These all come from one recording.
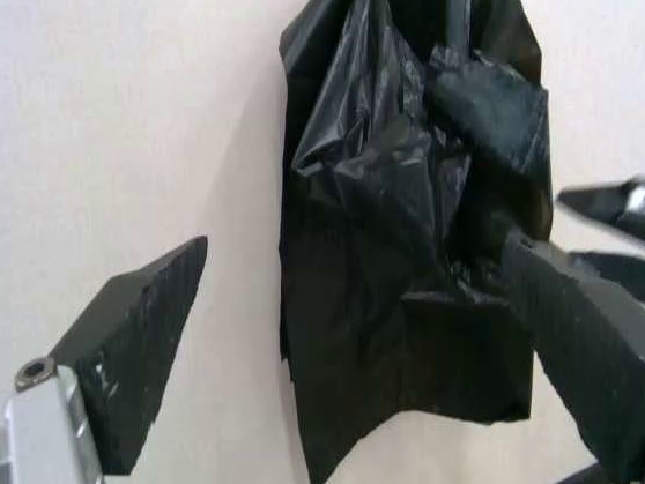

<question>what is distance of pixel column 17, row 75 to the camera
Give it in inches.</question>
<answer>13</answer>
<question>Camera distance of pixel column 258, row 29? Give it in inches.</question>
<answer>15</answer>
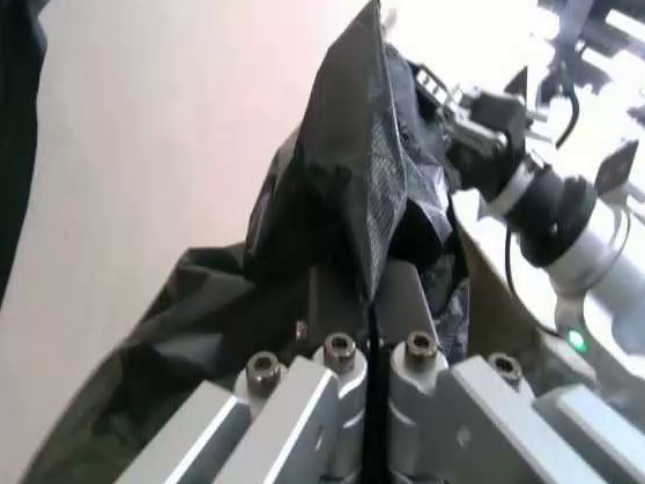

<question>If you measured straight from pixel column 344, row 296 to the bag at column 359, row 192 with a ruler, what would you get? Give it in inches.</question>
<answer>1</answer>
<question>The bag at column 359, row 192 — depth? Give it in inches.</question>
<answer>5</answer>
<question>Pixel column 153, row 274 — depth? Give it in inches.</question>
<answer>25</answer>
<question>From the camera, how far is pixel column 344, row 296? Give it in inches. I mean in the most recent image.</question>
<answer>4</answer>
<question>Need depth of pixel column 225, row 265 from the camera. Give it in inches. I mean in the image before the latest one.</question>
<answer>17</answer>
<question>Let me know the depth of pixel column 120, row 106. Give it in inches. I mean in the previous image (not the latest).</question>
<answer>14</answer>
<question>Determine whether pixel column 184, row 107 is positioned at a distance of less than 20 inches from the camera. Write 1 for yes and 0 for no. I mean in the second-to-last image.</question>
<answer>1</answer>
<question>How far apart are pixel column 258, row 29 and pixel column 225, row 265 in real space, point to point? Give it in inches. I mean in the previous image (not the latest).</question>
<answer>8</answer>
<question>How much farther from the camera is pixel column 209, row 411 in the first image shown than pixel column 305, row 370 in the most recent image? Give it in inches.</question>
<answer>14</answer>
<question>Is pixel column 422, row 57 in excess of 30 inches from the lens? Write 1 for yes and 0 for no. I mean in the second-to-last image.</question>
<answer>0</answer>
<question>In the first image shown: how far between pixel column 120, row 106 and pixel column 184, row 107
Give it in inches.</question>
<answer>2</answer>
